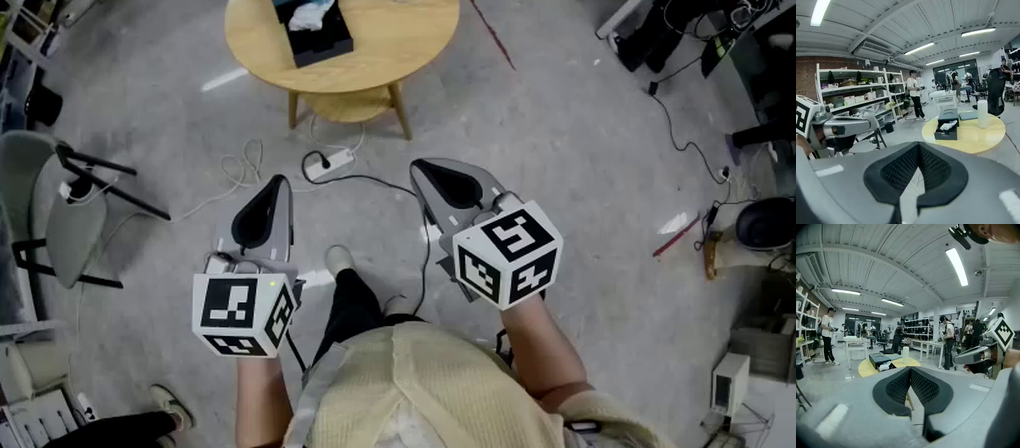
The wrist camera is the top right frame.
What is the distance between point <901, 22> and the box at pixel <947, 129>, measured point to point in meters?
2.76 m

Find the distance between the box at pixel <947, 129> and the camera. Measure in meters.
0.52 m

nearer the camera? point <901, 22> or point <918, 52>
point <901, 22>

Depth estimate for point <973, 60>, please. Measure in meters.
3.70 m

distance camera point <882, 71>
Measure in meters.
2.77 m

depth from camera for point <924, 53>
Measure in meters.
4.01 m

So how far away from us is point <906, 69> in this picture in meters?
4.85 m

